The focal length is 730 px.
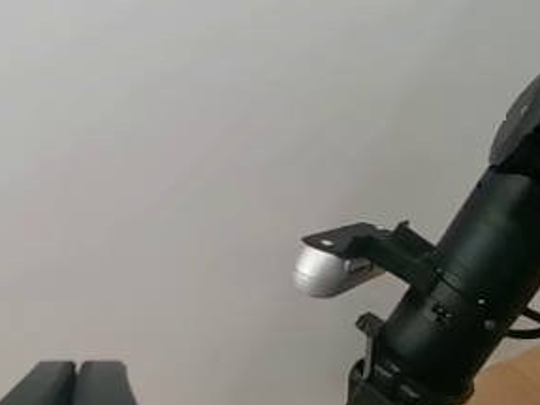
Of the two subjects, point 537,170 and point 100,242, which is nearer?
point 537,170

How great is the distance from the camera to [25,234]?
0.542 metres

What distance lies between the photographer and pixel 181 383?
0.620 metres

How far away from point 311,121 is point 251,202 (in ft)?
0.253

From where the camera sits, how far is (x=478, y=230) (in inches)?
16.16

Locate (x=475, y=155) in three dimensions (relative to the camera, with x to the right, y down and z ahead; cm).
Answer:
(15.8, -3.7, 60.6)

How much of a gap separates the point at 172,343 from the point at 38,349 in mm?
110

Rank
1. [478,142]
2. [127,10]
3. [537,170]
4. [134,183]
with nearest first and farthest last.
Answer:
[537,170]
[127,10]
[134,183]
[478,142]

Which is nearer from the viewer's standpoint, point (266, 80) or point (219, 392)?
point (266, 80)

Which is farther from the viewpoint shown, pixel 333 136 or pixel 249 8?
pixel 333 136

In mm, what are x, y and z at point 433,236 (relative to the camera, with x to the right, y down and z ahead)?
(130, 28, 623)

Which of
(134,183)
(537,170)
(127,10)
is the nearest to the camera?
(537,170)

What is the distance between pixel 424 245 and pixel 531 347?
29.3cm

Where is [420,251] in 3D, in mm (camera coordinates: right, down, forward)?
(83, 28, 433)

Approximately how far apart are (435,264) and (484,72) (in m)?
0.221

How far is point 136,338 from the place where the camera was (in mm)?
595

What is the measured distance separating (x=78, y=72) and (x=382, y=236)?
242mm

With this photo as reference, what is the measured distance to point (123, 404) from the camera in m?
0.100

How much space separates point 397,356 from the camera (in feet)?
1.390

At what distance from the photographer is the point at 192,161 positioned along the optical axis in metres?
0.553

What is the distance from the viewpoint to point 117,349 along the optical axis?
59.5 centimetres

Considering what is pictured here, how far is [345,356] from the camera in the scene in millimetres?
647

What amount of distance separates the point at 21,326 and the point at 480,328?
0.350 meters
